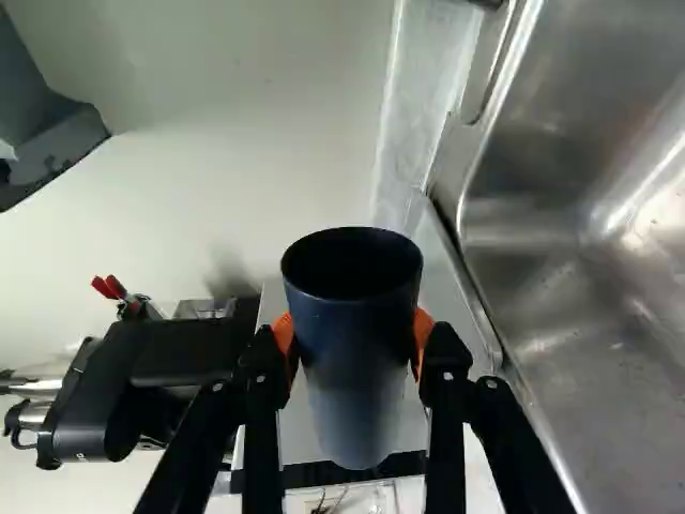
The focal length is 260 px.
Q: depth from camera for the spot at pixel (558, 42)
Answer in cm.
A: approximately 22.7 centimeters
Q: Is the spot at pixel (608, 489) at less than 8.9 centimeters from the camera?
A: nope
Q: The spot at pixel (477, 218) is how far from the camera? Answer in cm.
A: approximately 35.4 centimeters
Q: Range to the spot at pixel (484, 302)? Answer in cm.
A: approximately 30.4 centimeters
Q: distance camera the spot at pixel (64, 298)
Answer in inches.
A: approximately 26.7 inches
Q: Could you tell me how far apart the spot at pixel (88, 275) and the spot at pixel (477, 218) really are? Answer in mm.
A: approximately 876 millimeters
